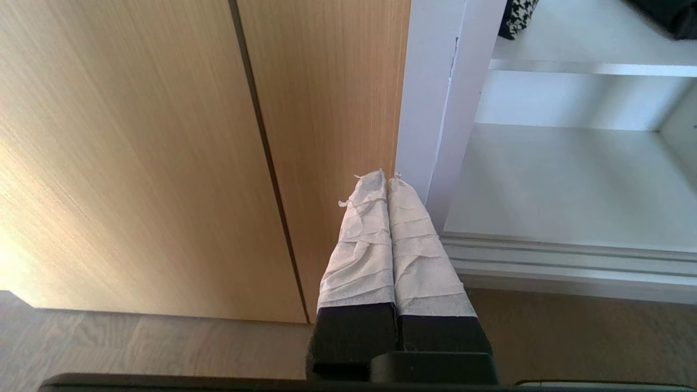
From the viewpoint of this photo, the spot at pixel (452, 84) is 18.8 inches away.
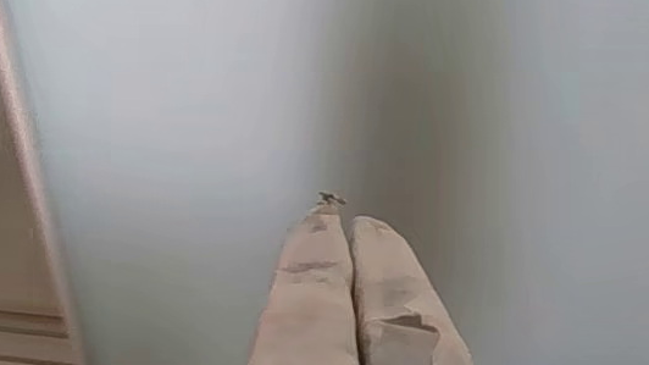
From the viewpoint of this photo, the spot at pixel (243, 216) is 25.2 inches away.
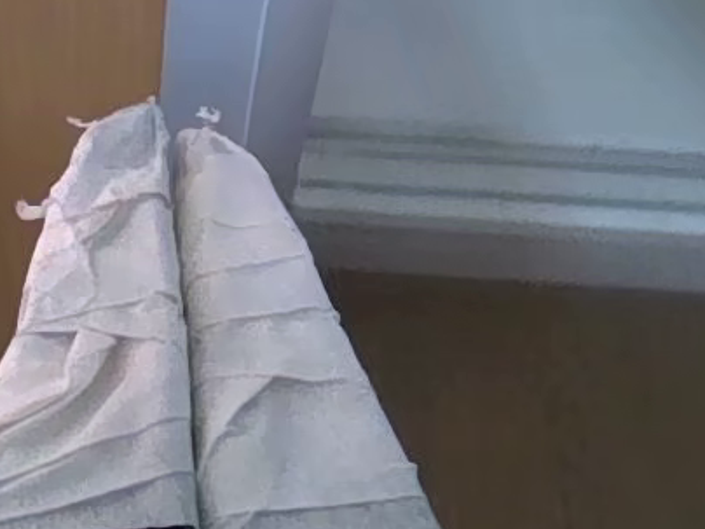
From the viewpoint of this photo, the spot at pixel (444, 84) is 42.4 inches away.
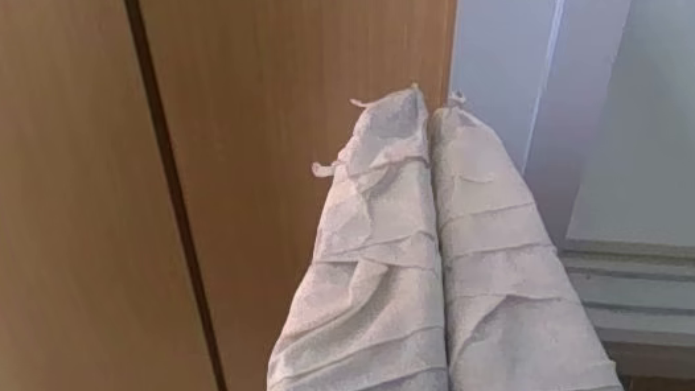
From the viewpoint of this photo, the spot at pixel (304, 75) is 17.2 inches away.
